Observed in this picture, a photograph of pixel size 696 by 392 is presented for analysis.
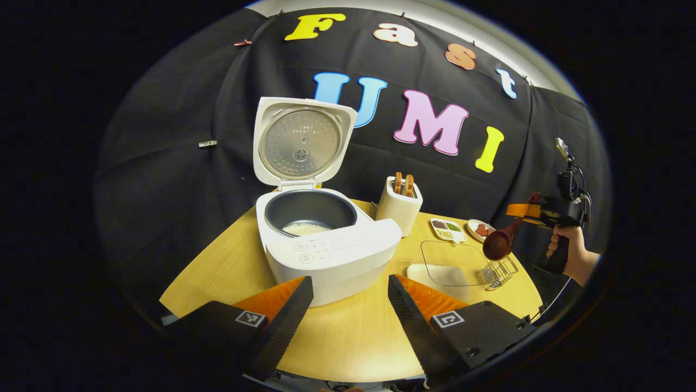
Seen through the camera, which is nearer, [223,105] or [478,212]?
[223,105]

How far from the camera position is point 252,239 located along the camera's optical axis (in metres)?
0.437

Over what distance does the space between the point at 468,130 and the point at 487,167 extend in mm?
260

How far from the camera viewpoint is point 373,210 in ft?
2.392

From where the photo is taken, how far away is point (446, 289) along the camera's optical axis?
1.124 feet

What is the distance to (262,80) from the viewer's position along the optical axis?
573 millimetres

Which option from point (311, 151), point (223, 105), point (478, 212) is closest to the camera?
point (311, 151)

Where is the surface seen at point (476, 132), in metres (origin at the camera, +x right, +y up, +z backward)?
(0.645, 0.384, -0.640)

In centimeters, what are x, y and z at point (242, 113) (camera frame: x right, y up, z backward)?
(-53.1, 48.9, -64.9)

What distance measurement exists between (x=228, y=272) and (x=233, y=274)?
0.015m

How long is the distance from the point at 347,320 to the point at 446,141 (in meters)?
0.864

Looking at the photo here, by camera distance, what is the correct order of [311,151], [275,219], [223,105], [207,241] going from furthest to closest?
[207,241]
[223,105]
[311,151]
[275,219]

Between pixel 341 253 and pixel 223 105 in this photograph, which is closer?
pixel 341 253

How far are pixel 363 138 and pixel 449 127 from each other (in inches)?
16.84

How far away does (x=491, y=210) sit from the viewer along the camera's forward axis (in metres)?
0.838

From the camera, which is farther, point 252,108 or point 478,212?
point 478,212

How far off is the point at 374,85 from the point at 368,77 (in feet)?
0.175

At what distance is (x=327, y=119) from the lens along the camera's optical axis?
0.372m

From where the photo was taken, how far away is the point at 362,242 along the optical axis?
24.3cm

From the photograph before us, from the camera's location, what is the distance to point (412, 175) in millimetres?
785

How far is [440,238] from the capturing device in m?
0.595

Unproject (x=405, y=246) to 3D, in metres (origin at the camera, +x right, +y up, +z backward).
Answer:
(0.188, -0.175, -0.534)

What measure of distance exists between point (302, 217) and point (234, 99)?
2.581ft
